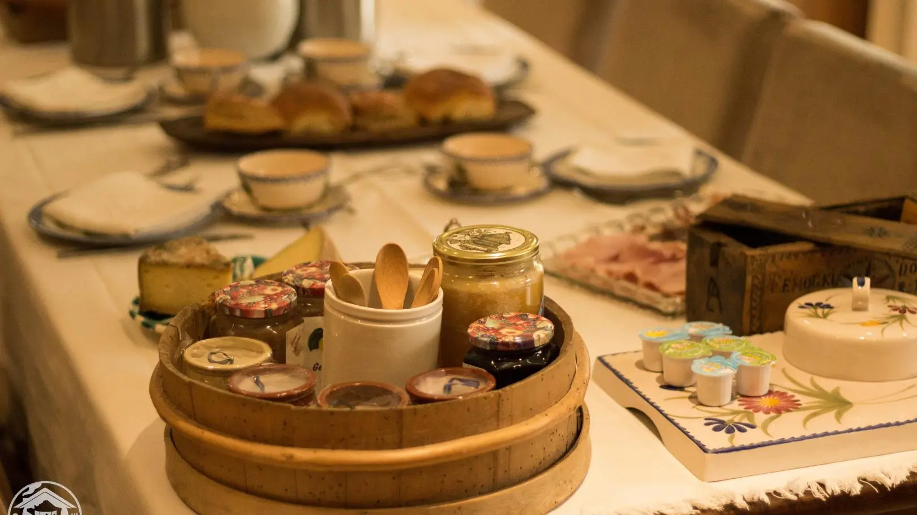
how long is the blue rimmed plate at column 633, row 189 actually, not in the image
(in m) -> About 0.19 m
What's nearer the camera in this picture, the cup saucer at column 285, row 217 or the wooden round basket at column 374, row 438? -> The wooden round basket
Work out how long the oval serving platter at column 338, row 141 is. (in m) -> About 0.48 m
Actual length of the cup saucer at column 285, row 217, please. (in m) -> About 0.14 m
